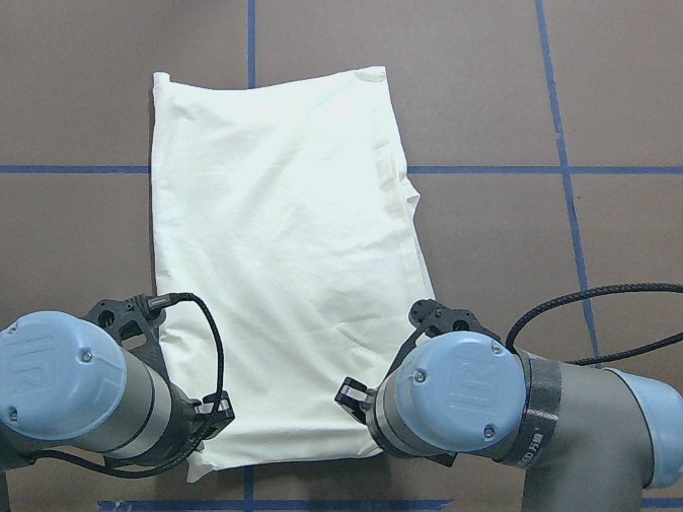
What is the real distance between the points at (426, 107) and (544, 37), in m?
0.21
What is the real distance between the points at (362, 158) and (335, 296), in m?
0.18
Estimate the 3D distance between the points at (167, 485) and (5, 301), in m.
0.29
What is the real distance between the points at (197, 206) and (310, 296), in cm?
17.8
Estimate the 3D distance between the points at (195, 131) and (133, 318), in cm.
36.2
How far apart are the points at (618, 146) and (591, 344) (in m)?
0.27
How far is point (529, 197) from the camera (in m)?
0.89
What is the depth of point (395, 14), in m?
0.98
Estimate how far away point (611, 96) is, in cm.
94.0
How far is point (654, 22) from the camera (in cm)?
98.1
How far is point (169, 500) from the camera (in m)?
0.76
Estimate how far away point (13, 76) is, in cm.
94.2
